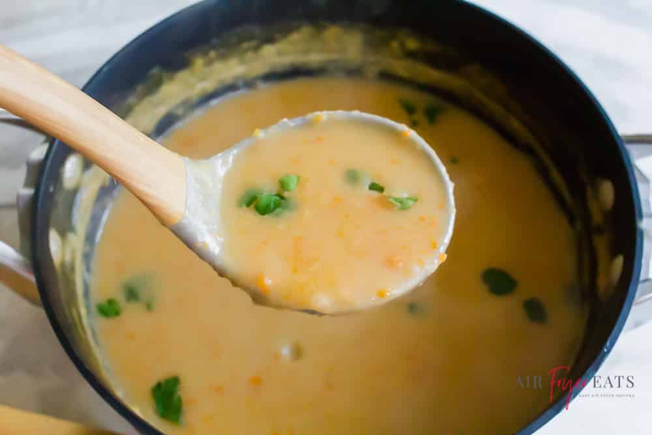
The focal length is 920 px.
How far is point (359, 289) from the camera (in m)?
0.332
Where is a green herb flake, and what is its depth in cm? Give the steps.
Location: (168, 399)
Edge pixels: (165, 379), (173, 422)
Size in pixels = sqrt((173 - 165)^2 + (422 - 379)^2) = 44 px
Real size: about 1.7 cm
Distance from the camera = focal length * real size / size in pixels = 920 * 1.7 / 44 = 35.5 cm
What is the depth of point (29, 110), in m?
0.280
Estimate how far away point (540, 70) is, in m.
0.373
